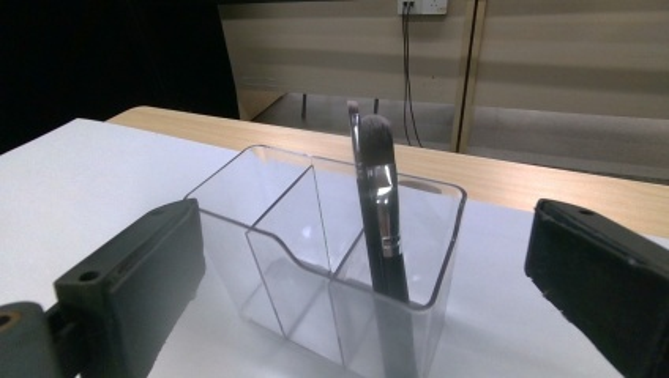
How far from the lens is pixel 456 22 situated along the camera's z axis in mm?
1180

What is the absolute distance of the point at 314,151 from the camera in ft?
1.392

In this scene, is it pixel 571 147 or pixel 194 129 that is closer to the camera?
pixel 194 129

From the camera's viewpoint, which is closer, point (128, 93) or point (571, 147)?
point (128, 93)

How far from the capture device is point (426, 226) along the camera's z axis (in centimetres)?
17.9

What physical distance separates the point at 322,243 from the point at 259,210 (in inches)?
1.88

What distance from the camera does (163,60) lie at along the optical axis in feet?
3.918

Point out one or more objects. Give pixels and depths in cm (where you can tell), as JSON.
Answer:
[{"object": "organiser", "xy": [316, 260]}, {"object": "brush", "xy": [381, 216], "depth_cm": 16.7}]

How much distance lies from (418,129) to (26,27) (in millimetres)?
1407

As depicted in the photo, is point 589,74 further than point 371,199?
Yes

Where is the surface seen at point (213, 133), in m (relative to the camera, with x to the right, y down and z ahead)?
(-0.175, -0.080, 0.497)

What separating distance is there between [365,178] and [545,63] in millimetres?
1283

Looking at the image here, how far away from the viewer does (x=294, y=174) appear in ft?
0.671

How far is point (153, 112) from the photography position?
58.6cm

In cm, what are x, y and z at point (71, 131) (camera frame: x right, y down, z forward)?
(-38.6, -8.3, 50.1)

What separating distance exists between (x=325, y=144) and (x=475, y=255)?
245mm

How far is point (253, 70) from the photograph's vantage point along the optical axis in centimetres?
161.7

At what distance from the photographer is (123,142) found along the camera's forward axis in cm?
45.5
